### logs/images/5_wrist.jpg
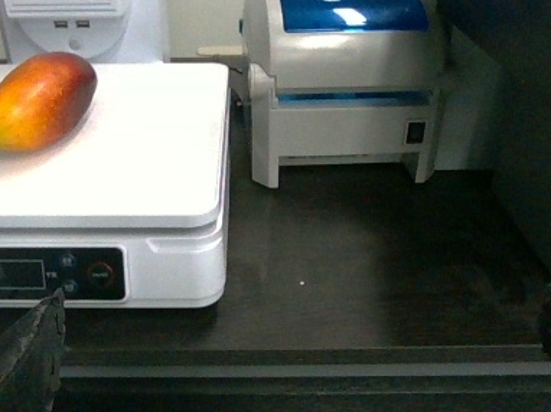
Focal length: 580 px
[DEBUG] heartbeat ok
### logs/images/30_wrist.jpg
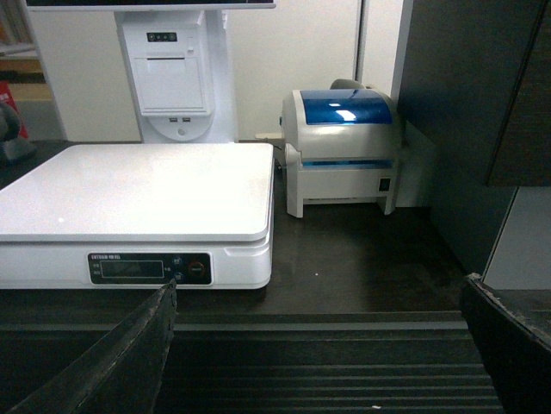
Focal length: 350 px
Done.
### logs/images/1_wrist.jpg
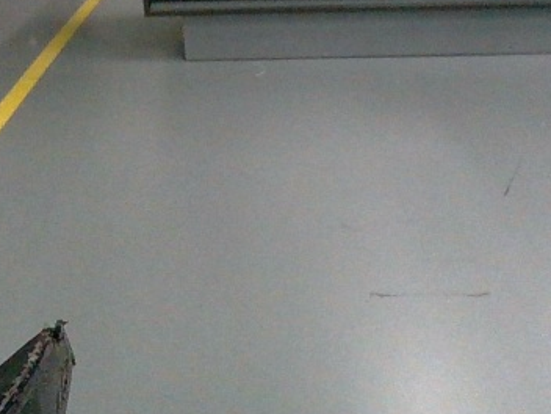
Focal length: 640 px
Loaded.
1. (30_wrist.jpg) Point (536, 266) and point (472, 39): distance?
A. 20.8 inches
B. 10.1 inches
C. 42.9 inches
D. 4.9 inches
B. 10.1 inches
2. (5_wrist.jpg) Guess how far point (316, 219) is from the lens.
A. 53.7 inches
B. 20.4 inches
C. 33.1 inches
B. 20.4 inches
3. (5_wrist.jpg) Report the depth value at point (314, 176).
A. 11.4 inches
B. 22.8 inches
B. 22.8 inches
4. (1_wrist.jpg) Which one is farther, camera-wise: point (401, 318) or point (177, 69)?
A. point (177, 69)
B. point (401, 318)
A. point (177, 69)
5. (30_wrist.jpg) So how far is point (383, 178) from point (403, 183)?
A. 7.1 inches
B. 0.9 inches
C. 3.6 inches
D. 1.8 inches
D. 1.8 inches
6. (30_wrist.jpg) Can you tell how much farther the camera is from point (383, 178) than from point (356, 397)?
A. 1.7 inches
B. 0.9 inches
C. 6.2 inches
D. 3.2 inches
D. 3.2 inches
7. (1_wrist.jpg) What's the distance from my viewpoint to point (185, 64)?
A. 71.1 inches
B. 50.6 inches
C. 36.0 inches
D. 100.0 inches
A. 71.1 inches
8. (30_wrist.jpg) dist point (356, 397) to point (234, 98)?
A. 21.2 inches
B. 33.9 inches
A. 21.2 inches
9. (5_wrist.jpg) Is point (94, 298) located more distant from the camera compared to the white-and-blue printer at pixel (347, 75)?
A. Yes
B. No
B. No
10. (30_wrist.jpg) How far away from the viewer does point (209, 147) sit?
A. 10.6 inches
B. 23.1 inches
B. 23.1 inches
